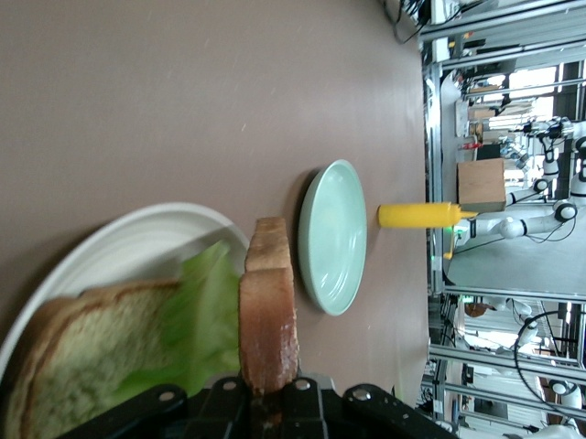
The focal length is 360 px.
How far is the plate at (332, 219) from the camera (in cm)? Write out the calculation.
Actual span ~ 19.5 cm
Edges: (328, 313), (336, 161)
Span in pixels = sqrt((336 - 328)**2 + (313 - 161)**2) = 152 px
Distance from the camera = focal length * actual span / span in pixels = 360 * 19.5 / 152 = 46.2 cm
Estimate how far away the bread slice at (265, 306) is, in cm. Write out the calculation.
Actual span ~ 1.9 cm
Edges: (239, 307), (294, 305)
Span in pixels = sqrt((294 - 239)**2 + (307 - 305)**2) = 55 px
Distance from the camera = focal length * actual span / span in pixels = 360 * 1.9 / 55 = 12.4 cm
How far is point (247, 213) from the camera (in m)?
0.330
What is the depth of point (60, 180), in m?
0.185
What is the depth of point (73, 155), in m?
0.190
